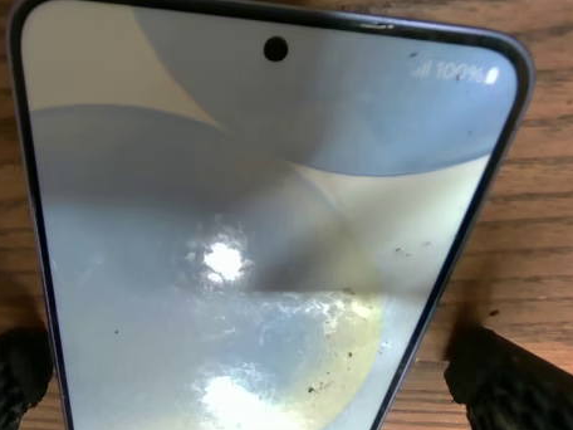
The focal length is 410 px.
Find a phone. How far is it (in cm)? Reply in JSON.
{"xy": [267, 141], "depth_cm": 6.7}
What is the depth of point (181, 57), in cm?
6.2
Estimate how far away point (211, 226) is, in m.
0.075
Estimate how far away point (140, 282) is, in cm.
8.2
